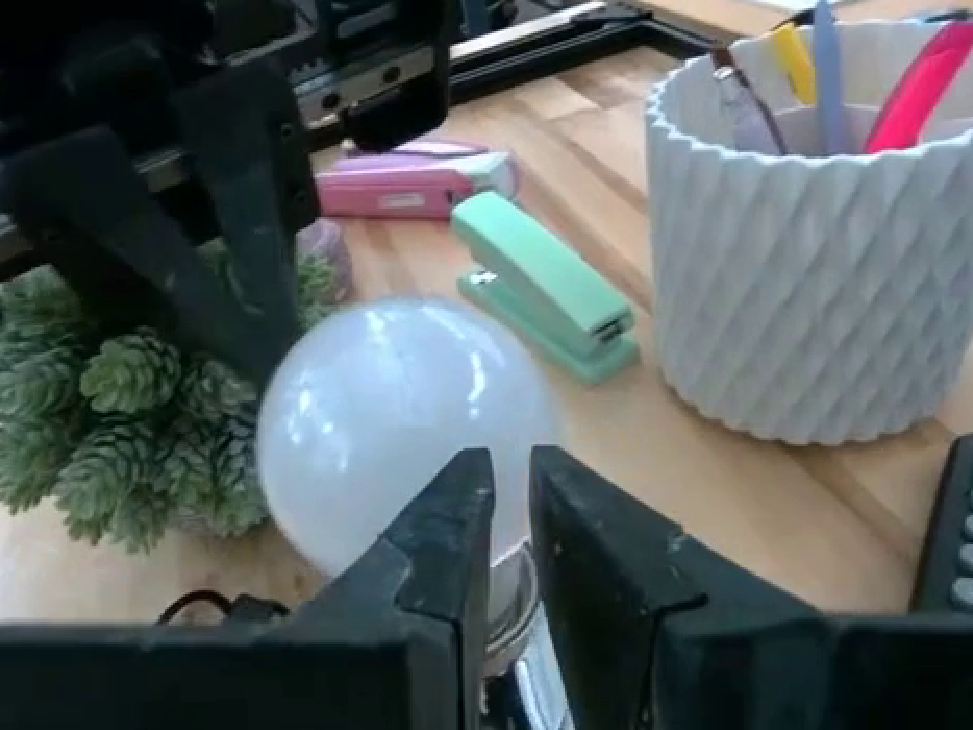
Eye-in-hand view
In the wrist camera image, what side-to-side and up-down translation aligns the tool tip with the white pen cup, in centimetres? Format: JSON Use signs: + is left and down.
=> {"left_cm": -10, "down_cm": -3}
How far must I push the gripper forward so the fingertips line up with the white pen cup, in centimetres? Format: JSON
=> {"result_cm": 10}
